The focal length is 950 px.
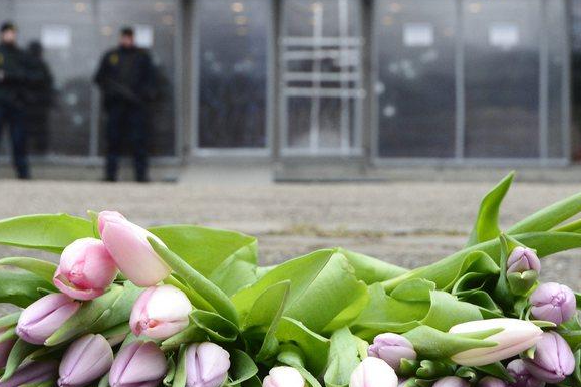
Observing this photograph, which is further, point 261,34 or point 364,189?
point 261,34

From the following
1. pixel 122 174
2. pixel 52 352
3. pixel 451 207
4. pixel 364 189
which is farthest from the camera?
pixel 122 174

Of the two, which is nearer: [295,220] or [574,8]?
[295,220]

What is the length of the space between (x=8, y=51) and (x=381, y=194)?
18.0 ft

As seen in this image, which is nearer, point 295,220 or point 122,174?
point 295,220

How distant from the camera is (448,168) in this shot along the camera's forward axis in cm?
1256

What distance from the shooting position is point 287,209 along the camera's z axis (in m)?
6.42

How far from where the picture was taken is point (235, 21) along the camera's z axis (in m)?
12.7

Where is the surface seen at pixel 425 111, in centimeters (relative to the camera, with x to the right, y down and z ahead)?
(183, -111, 1273)

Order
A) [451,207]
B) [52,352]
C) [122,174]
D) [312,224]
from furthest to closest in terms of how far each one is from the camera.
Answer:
[122,174] > [451,207] > [312,224] > [52,352]

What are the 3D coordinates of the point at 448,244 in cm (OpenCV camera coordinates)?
(69, 22, 417)

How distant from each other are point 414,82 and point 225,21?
2694 mm

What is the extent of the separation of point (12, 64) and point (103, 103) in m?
1.19

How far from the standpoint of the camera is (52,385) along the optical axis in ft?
3.64

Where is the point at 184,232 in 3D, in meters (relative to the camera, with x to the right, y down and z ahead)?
(-0.14, 0.05, 1.28)

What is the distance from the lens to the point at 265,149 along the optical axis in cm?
1270

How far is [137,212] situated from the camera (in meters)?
5.84

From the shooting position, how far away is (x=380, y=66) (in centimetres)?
1271

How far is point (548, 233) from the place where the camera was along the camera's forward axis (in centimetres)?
121

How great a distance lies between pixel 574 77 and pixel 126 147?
6030 mm

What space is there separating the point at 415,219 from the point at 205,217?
1.26 meters

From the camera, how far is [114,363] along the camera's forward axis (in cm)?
106

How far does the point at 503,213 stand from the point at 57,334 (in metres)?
4.94
